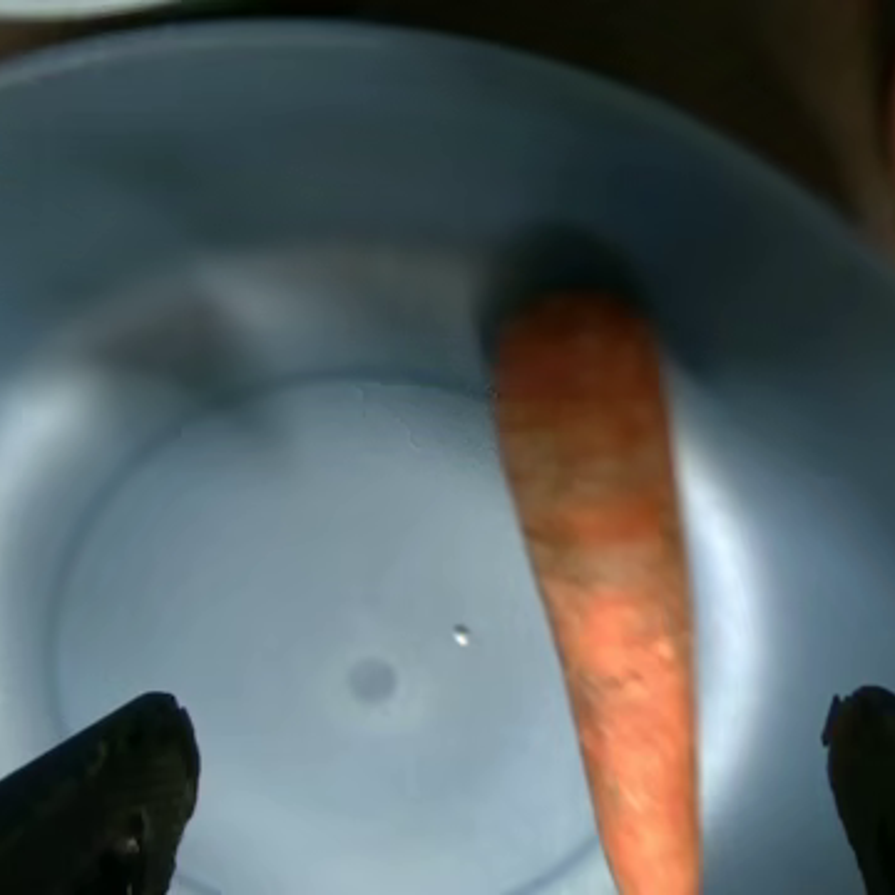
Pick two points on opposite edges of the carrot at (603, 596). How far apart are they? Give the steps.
Actual span ≈ 2.2 cm
Edges: (545, 604), (686, 587)
Span in the image = √((686 − 545)² + (604 − 587)²) = 142 px
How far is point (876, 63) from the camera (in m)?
0.131
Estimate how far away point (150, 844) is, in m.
0.085
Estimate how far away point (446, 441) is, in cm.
14.1
